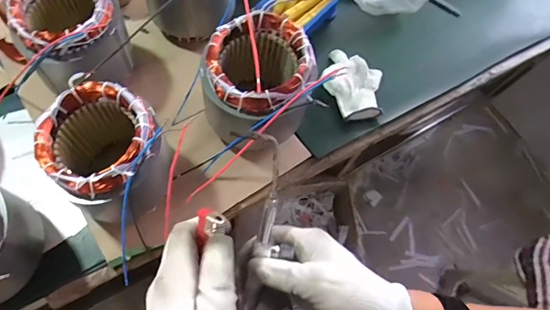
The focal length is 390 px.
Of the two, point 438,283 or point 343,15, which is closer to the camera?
point 343,15

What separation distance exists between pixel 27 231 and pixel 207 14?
438mm

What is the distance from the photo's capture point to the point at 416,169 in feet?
5.473

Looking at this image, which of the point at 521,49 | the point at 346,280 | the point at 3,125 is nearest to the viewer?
the point at 346,280

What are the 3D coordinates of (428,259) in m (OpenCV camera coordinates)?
(0.549, 0.381, 1.500)

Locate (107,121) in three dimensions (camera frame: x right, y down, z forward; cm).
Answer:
(-25.7, -5.1, 56.4)

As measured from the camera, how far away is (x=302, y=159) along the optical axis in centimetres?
63.5

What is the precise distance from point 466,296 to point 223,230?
4.892 ft

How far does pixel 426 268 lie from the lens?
144.4cm

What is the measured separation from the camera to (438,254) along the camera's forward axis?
150.8 centimetres

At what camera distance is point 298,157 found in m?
0.636

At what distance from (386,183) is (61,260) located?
51.30 inches

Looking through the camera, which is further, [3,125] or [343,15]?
[343,15]

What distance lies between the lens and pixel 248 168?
61.4cm

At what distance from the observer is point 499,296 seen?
1439mm

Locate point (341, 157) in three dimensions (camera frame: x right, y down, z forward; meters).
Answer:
(0.107, 0.005, 0.668)

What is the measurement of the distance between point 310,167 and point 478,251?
1116 mm

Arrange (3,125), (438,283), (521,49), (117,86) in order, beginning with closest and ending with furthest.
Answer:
1. (117,86)
2. (3,125)
3. (521,49)
4. (438,283)

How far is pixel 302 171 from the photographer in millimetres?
630

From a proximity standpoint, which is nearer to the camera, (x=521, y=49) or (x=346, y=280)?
(x=346, y=280)

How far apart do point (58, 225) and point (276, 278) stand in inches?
16.39

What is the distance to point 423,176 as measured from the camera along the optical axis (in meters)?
1.673

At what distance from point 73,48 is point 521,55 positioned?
80.8cm
